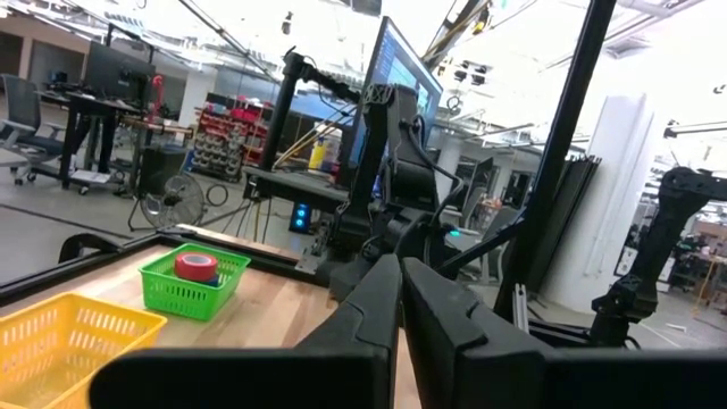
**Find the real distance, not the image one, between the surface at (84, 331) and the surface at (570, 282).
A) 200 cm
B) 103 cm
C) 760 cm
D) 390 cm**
D

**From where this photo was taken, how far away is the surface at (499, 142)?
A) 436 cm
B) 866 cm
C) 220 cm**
A

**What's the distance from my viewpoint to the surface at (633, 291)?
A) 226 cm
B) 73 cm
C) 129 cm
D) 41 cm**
B

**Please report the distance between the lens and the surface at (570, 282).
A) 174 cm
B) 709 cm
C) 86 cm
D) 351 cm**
D

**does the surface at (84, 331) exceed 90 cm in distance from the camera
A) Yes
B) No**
B

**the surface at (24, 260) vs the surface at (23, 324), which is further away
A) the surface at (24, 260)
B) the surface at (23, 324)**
A

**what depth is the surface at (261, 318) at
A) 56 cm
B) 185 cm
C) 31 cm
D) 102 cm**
A

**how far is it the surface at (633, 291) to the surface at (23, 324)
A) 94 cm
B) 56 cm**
A

